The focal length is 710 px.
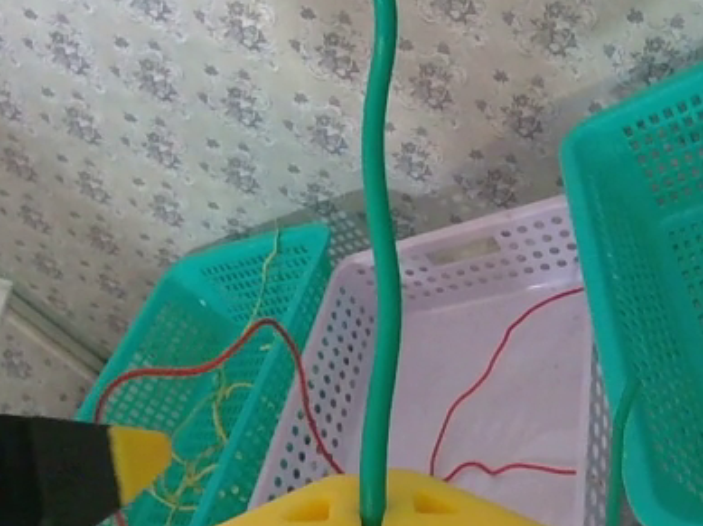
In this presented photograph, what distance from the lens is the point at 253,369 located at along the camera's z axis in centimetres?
77.7

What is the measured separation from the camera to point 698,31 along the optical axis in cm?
53.8

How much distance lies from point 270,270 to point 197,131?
161 millimetres

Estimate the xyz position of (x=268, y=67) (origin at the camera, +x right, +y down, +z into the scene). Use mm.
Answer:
(-76, -178, 640)

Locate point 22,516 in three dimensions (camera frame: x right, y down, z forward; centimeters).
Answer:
(-13.6, 10.4, 29.4)

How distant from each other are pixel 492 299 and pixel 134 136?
0.399m

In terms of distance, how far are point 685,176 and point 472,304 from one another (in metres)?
0.209

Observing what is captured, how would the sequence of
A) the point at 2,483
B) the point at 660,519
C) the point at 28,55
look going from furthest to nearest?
1. the point at 28,55
2. the point at 660,519
3. the point at 2,483

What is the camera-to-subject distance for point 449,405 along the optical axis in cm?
58.2

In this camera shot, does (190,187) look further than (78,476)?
Yes

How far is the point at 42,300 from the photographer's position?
3.213 ft

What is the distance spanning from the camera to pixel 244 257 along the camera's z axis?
2.488 ft

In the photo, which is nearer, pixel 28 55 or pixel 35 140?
pixel 28 55

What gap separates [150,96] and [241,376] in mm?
313

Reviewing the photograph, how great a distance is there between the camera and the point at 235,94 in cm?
66.9

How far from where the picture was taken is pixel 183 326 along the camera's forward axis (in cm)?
81.6

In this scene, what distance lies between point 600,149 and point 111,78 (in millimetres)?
460

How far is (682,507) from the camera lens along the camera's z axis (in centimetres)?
34.2

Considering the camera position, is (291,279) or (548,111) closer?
(548,111)

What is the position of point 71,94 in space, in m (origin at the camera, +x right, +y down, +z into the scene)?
(-0.282, -0.169, 0.707)

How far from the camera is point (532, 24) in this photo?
1.841ft

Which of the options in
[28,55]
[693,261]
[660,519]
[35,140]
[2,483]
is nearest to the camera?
[2,483]

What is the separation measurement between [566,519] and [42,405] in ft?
2.500
